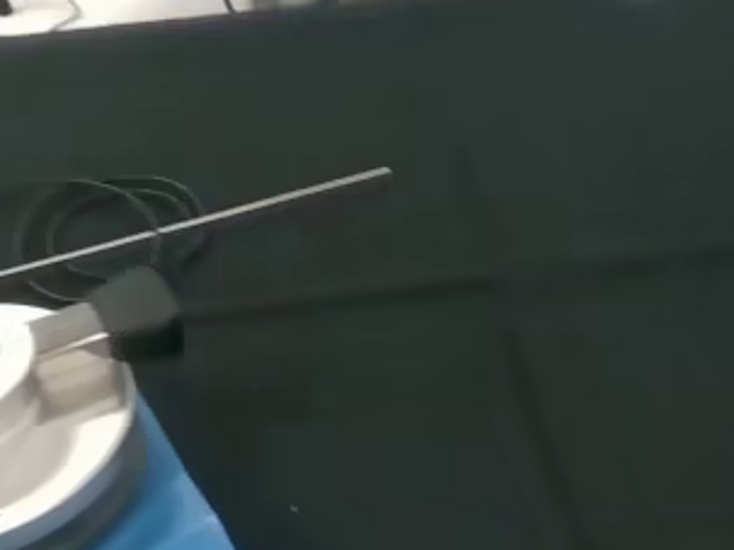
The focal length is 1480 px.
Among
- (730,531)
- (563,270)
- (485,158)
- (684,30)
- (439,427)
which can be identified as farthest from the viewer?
(684,30)

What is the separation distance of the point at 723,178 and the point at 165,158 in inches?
12.70

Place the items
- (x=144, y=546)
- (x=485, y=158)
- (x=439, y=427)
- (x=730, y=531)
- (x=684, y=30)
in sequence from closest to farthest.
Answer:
(x=144, y=546), (x=730, y=531), (x=439, y=427), (x=485, y=158), (x=684, y=30)

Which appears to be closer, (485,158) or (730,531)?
(730,531)

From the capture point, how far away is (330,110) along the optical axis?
92.3 cm

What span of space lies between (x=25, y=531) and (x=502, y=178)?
0.41m

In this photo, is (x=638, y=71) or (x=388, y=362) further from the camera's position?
(x=638, y=71)

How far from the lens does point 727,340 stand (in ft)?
2.38

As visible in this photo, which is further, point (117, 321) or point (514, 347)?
point (514, 347)

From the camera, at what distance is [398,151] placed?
881mm

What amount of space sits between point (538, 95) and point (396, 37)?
121 millimetres

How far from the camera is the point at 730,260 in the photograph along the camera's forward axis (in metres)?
0.78

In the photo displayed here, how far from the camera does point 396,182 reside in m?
0.85

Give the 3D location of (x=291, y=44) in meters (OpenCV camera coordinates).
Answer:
(-0.050, -0.152, 0.996)

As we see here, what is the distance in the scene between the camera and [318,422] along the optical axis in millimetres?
692

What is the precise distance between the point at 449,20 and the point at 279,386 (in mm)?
383

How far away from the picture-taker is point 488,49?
97.6 cm

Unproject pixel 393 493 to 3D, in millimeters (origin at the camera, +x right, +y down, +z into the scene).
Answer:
(12, 97, 652)

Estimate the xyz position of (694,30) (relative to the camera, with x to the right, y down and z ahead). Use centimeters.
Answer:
(21.1, -15.8, 98.0)

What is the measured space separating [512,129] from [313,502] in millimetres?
328

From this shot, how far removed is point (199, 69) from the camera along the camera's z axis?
0.97m

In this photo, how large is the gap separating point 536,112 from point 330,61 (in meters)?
0.15

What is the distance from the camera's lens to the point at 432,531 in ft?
2.07
